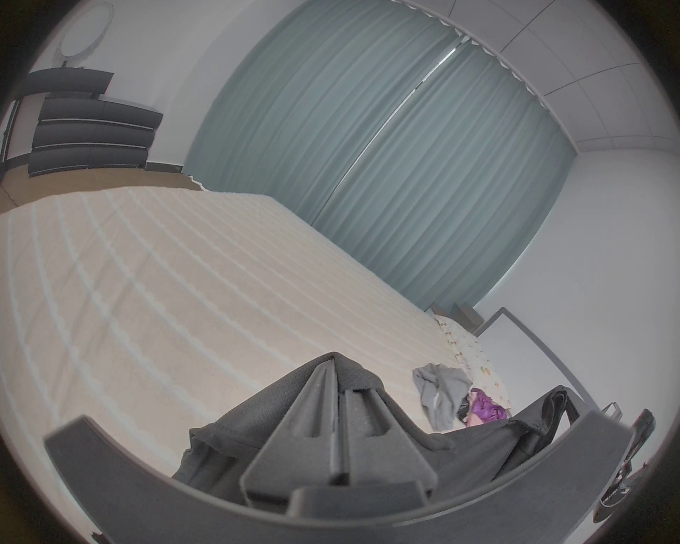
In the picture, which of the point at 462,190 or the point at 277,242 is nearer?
the point at 277,242

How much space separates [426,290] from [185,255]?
1.692 m

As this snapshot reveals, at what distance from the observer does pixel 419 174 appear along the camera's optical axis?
1264mm

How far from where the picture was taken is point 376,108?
44.43 inches

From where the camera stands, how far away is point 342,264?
0.970 metres

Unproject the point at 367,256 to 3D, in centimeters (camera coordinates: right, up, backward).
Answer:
(24.1, 12.9, -154.4)

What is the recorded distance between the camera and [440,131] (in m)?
1.118

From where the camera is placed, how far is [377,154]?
1.260 meters

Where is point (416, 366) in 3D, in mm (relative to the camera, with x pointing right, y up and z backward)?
(275, -337, -580)

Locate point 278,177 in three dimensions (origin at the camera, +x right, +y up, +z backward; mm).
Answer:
(-521, 799, -1418)

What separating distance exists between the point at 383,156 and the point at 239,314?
1452 millimetres

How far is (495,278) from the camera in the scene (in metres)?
1.433

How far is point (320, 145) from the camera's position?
1.287 meters

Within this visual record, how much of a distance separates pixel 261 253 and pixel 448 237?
1.452 meters

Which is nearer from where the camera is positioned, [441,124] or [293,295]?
[293,295]

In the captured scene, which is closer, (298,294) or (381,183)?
(298,294)

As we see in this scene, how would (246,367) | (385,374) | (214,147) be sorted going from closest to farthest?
(246,367)
(385,374)
(214,147)

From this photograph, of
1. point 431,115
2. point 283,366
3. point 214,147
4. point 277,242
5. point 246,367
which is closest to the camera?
point 246,367

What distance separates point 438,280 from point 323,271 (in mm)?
1238

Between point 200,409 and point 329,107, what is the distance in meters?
1.803

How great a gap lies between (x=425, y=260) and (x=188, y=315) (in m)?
1.591

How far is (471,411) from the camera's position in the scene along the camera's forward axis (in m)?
0.454

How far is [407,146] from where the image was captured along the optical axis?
120.4 cm
